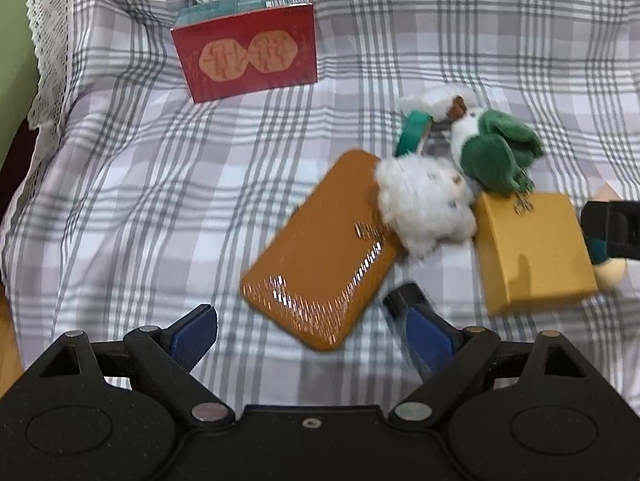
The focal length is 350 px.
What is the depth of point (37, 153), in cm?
25.8
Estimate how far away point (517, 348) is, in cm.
8.3
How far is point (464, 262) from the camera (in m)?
0.235
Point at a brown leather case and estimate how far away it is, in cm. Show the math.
Location: (321, 271)
Endpoints: (293, 214), (380, 283)
Size in the image = √((380 − 293)² + (283 − 214)²) = 111 px
Real size ≈ 7.7 cm
Depth = focal length × real size ÷ size in the image = 350 × 7.7 ÷ 111 = 24.3 cm
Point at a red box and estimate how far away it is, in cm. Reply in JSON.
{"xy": [249, 42], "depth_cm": 29.5}
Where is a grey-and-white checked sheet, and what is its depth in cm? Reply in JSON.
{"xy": [151, 197], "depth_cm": 27.2}
